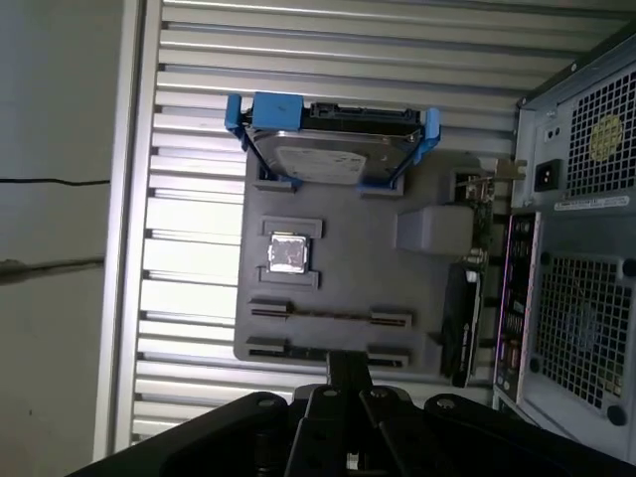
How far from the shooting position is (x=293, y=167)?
11.67 inches

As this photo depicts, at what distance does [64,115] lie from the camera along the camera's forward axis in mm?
1164

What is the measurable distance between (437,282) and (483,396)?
11.9cm

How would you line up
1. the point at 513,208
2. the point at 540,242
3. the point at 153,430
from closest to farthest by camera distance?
the point at 540,242 < the point at 513,208 < the point at 153,430

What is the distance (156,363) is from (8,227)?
1119mm

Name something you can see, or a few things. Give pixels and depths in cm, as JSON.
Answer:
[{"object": "small silver square chip", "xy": [288, 253], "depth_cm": 34.9}, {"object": "slatted metal table", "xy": [190, 230], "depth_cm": 36.9}, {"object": "grey plastic holder", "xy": [347, 258], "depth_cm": 35.9}]

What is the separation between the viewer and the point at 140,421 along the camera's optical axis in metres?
0.376

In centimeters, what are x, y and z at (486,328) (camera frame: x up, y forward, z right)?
(-8.0, 36.9, 15.8)

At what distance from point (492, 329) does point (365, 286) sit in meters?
0.128

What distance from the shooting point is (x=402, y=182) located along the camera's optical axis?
323mm

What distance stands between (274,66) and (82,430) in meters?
1.281

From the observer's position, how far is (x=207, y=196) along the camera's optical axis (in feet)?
1.211

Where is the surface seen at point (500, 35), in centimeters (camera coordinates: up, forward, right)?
(19.3, 36.1, 16.9)

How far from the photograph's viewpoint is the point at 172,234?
37.2 cm

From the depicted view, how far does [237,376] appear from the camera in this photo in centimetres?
37.3

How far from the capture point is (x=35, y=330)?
1.172 metres

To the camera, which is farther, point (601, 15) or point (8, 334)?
point (8, 334)

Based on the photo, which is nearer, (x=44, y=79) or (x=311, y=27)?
(x=311, y=27)
